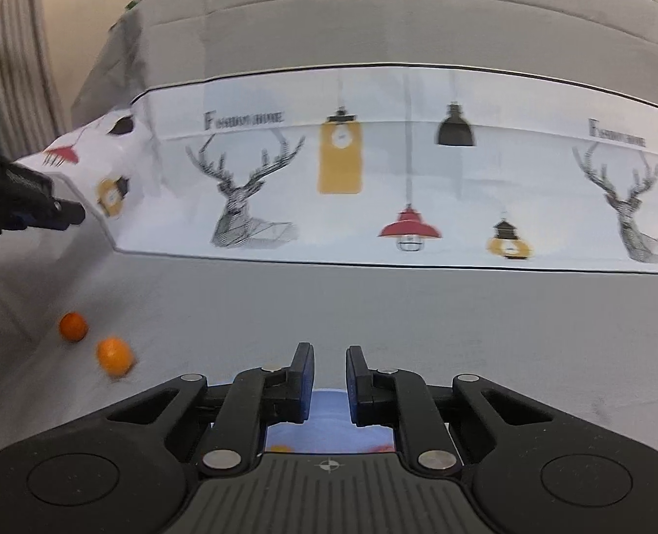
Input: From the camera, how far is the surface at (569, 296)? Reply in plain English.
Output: 0.374 m, roughly.
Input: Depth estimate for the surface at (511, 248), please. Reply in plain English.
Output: I'd estimate 0.449 m.
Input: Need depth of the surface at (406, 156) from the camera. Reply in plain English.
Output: Roughly 0.504 m from the viewpoint.
